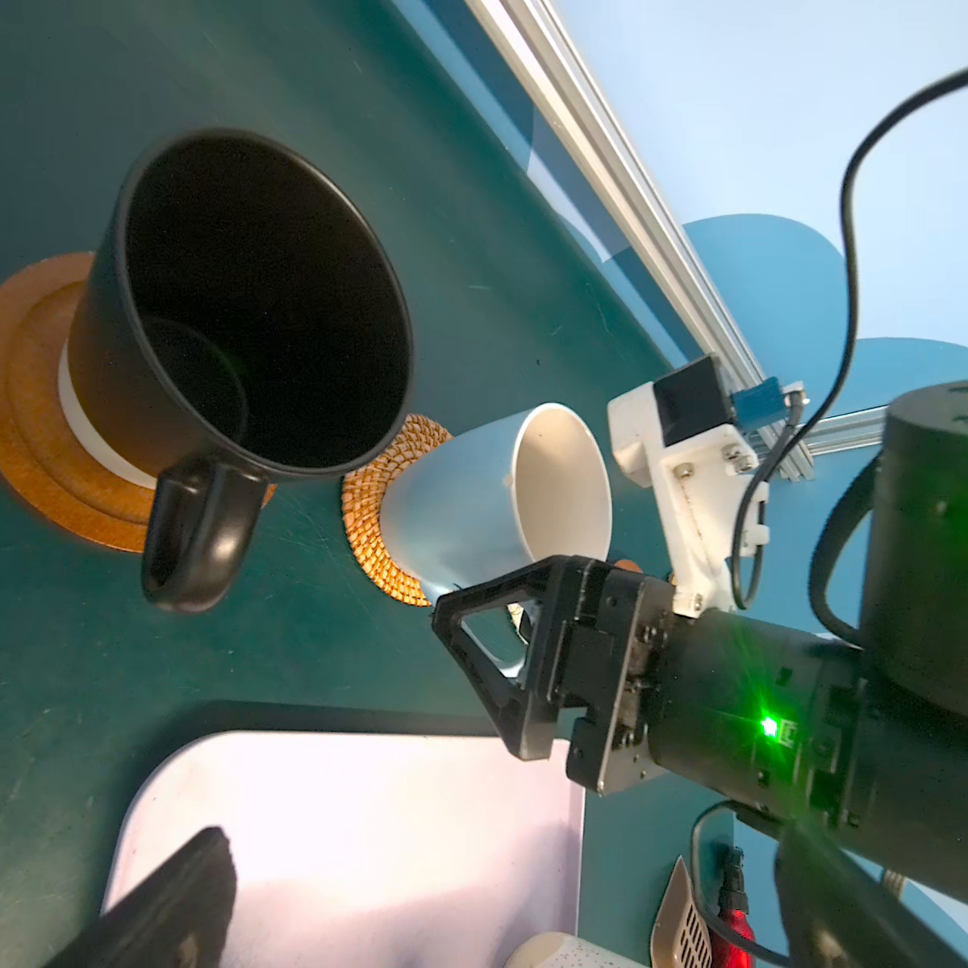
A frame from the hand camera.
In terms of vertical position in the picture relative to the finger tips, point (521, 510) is further up.
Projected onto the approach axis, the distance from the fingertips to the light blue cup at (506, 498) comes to 145mm.
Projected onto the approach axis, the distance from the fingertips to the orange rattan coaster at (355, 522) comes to 196mm.
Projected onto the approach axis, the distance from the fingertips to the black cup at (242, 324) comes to 166mm.
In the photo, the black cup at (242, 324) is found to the left of the gripper.
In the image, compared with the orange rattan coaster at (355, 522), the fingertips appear lower.
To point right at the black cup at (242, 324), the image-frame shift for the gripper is up.
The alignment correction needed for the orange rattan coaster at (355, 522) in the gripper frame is 75mm left and 36mm down.
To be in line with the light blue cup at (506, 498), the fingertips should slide 3mm right.
